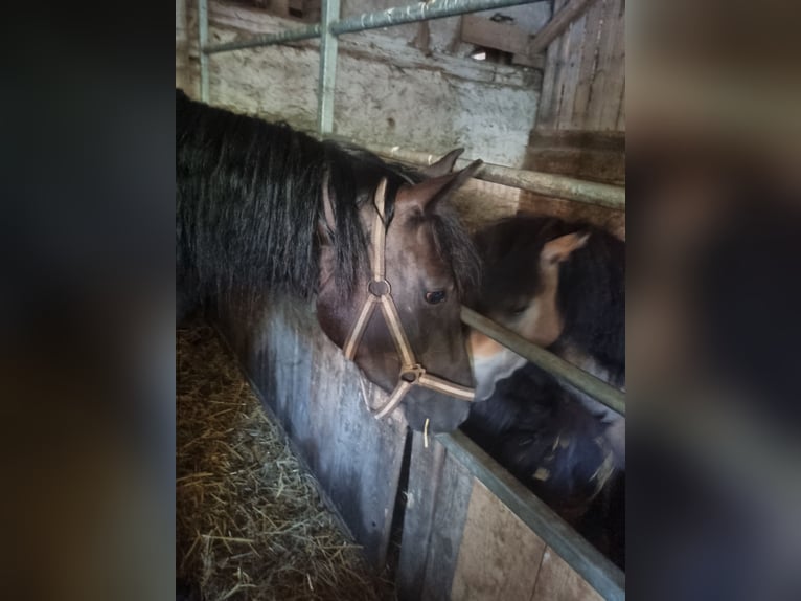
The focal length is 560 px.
Q1. Give me the width of the metal bar @ x=524, y=178, please. Measure in feet.
A1. 0.2

Q2. What depth would a depth sensor at the camera report for the metal bar @ x=524, y=178 in feet?
A2. 5.9

